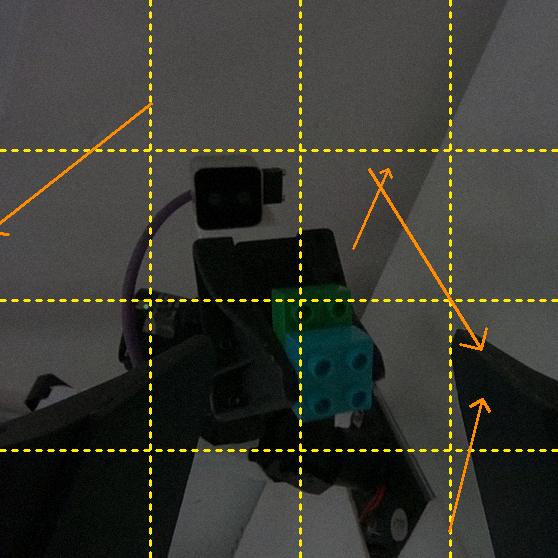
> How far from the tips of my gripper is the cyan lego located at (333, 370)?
1.3 inches
